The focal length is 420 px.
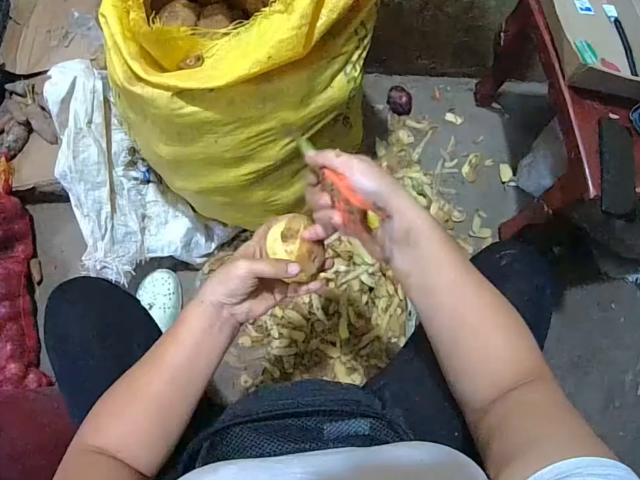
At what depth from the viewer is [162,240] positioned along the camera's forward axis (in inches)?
30.98

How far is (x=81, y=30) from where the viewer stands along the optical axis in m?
0.864

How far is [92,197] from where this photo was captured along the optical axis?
2.205 ft

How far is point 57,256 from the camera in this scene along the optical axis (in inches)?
35.19

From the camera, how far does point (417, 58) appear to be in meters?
0.967

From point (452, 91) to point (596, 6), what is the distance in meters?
0.470

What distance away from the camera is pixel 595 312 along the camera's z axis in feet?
2.865

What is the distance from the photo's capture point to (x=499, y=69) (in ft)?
2.989

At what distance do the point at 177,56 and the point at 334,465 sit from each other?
1.744 feet

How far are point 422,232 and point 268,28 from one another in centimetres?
31.8

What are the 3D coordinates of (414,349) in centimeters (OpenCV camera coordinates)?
(12.6, 14.4, 52.6)

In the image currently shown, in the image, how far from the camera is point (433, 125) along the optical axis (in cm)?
97.5

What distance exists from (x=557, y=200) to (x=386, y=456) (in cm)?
60.4

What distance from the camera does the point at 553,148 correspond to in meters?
0.868

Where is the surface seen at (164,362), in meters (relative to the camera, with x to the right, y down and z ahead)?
(-0.145, 0.122, 0.368)

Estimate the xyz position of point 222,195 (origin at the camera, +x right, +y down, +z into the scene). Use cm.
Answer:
(-16.2, -7.2, 67.2)
